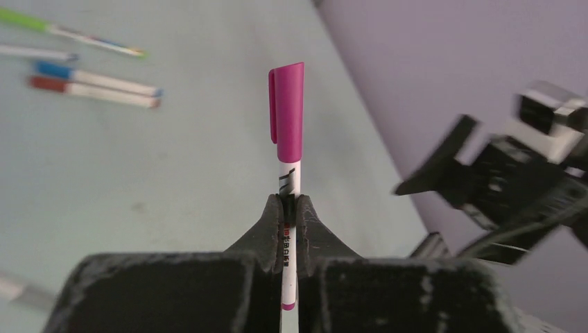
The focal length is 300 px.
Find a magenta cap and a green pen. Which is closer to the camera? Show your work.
Magenta cap: at (286, 76), depth ≈ 11.6 cm
Green pen: at (78, 36), depth ≈ 34.1 cm
Depths: 11.6 < 34.1
Answer: magenta cap
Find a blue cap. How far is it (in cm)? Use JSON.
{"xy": [52, 69], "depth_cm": 30.9}
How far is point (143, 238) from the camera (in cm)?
31.2
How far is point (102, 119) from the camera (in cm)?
33.0
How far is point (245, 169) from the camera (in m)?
0.436
